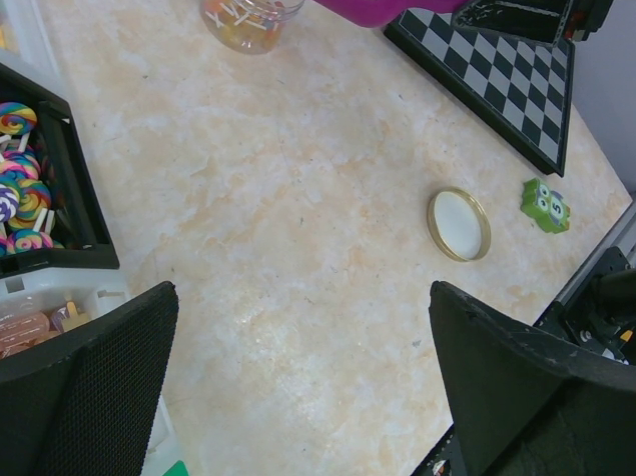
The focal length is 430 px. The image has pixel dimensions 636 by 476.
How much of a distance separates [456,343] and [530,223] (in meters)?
0.49

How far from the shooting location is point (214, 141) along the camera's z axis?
1.200 ft

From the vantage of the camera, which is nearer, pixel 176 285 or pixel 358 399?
pixel 176 285

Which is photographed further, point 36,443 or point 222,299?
point 222,299

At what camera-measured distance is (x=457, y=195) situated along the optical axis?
499 millimetres

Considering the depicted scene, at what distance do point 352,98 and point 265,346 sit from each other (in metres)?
0.28

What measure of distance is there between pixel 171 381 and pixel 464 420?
22.8 centimetres

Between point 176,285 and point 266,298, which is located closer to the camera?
point 176,285

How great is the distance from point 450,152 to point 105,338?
0.49 metres

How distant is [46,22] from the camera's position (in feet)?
1.06

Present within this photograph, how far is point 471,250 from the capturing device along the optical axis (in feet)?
1.59

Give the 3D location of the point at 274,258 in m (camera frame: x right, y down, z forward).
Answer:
(-0.036, 0.017, 0.360)

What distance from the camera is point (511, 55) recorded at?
62.3 cm

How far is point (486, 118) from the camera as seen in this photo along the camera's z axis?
1.871 feet

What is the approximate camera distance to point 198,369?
30.3 centimetres

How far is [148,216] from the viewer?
0.32 meters

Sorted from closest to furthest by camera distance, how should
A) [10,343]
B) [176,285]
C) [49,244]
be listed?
1. [10,343]
2. [49,244]
3. [176,285]

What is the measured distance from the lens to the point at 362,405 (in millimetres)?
359

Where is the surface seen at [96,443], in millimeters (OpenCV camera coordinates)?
(-46, 43, 88)

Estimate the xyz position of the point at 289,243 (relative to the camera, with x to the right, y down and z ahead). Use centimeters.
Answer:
(-2.5, 0.5, 37.2)

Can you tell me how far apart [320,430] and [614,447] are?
29.9 centimetres

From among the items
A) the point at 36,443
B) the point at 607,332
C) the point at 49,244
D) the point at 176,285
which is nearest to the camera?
the point at 36,443

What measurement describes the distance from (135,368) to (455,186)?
0.46 metres
